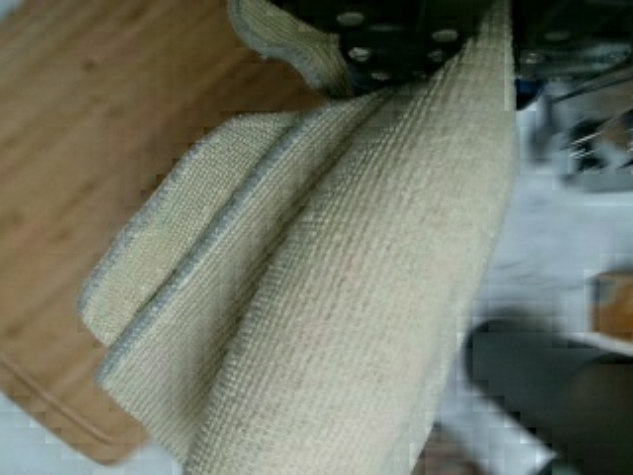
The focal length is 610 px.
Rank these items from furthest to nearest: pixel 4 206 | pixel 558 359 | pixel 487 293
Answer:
pixel 487 293
pixel 4 206
pixel 558 359

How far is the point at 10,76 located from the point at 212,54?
149 millimetres

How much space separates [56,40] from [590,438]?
0.457 metres

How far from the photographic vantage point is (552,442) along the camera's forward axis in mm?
389

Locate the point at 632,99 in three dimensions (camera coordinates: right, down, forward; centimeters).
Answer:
(21.2, -9.3, 41.1)

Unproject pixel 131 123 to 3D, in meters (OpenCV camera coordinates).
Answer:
(-0.142, -0.087, 0.468)

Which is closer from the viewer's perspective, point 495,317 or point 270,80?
point 270,80

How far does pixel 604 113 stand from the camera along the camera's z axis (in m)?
0.439

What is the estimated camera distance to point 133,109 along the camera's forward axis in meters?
0.467

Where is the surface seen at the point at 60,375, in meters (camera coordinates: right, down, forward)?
(-0.197, 0.106, 0.473)

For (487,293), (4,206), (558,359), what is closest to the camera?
(558,359)

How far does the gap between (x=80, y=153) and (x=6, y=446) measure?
237 millimetres

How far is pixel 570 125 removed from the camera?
1.568ft

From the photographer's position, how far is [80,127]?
1.518 ft

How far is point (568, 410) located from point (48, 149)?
40.3cm

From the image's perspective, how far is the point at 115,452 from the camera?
484 millimetres

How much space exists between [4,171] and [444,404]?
1.314 ft

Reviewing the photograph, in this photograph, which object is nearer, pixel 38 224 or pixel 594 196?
pixel 38 224

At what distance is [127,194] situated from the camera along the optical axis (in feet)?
1.546

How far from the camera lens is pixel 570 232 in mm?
539

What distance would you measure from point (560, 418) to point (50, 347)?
366 mm

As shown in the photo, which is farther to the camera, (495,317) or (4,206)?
(495,317)

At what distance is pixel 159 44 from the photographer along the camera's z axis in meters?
0.466
